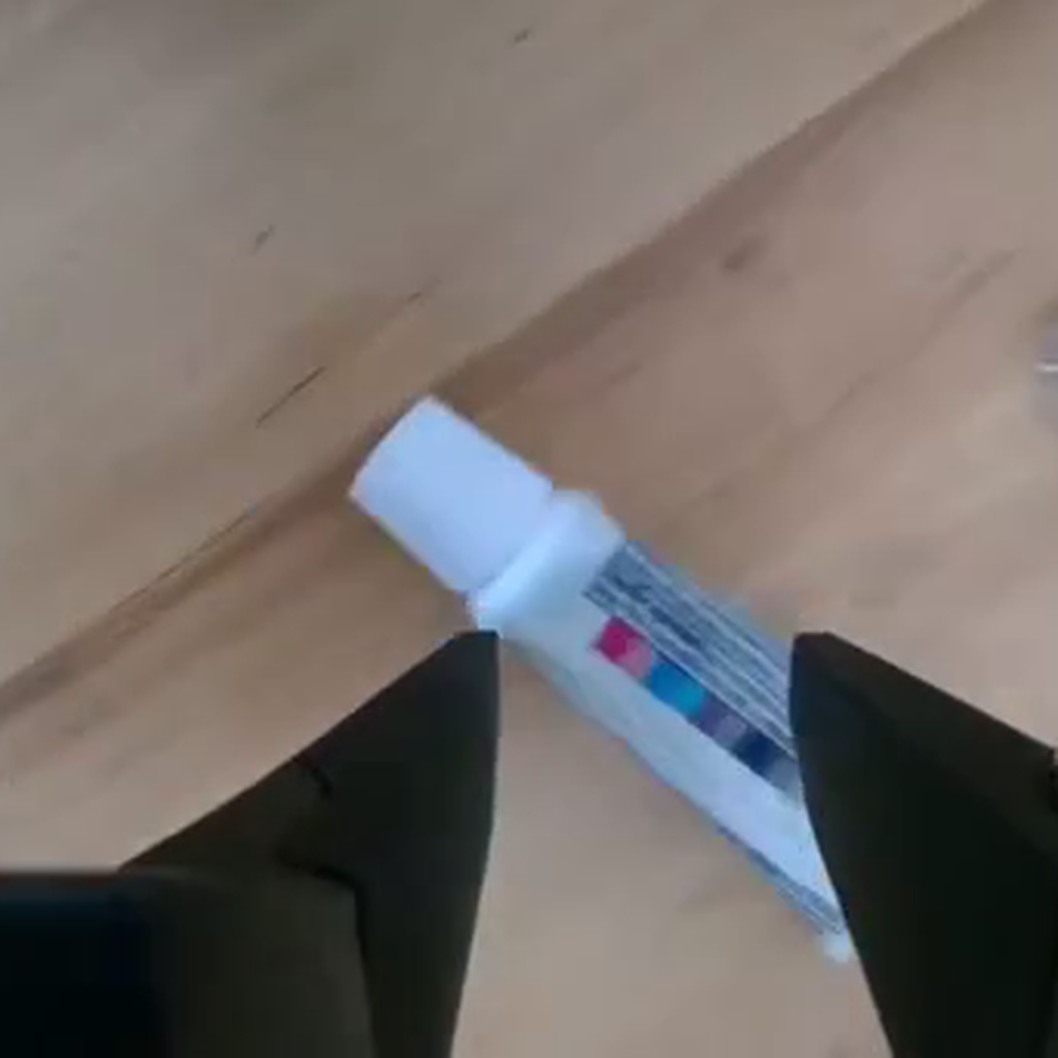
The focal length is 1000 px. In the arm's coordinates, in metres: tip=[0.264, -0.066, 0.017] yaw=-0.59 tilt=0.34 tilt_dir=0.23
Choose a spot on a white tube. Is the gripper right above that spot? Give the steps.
White tube: at (627, 643)
Where the gripper would land: (633, 670)
Error right in the picture ≈ -0.001 m
Error up in the picture ≈ 0.004 m
Picture right, in the arm's axes = (cos(yaw), sin(yaw)) = (cos(-0.59), sin(-0.59)) = (0.831, -0.556)
Picture up, in the arm's axes = (-sin(yaw), cos(yaw)) = (0.556, 0.831)
Move = error right * picture right + error up * picture up = -0.001 * (0.831, -0.556) + 0.004 * (0.556, 0.831) = (0.001, 0.004) m
New position = tip + move = (0.264, -0.066) + (0.001, 0.004) = (0.265, -0.062) m
Length of the move = sqrt(0.001^2 + 0.004^2) = 0.004 m
Lined up (within 0.02 m)? 0.004 < 0.02, so yes
